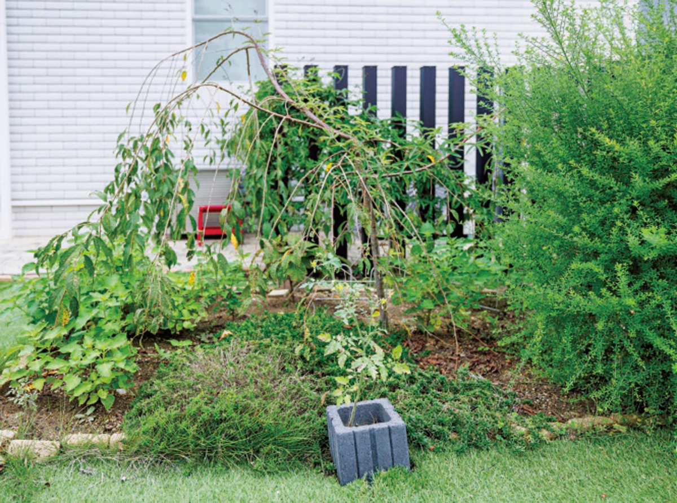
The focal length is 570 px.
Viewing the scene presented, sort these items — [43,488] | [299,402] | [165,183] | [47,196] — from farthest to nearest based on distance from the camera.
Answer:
[47,196]
[165,183]
[299,402]
[43,488]

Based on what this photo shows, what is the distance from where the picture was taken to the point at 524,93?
2.58 metres

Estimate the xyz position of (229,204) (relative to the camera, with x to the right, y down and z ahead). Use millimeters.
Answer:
(-545, -238, 2852)

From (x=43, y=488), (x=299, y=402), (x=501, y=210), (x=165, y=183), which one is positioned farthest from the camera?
(x=501, y=210)

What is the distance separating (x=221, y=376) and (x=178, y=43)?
19.7 feet

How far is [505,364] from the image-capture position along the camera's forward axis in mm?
2922

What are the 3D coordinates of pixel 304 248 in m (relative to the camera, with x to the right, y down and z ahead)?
(-0.17, -0.01, 2.82)

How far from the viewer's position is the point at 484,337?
323 cm

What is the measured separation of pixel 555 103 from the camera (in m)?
2.41

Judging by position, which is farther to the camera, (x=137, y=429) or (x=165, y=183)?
(x=165, y=183)

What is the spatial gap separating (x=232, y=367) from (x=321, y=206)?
1.24m

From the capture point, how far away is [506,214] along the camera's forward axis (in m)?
3.91

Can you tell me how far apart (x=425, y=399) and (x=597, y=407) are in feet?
2.35

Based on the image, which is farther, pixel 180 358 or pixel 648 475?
pixel 180 358

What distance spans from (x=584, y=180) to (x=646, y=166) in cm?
23

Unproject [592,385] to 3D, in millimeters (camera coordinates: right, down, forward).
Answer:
(1134, 597, 2535)

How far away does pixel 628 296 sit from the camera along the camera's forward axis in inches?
82.6

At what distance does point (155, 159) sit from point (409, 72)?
5.48 m

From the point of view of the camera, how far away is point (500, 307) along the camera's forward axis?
370cm

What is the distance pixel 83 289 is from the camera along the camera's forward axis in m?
2.93

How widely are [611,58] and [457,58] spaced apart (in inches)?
27.6

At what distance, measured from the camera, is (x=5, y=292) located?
4.50m

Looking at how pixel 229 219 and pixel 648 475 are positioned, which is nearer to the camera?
pixel 648 475
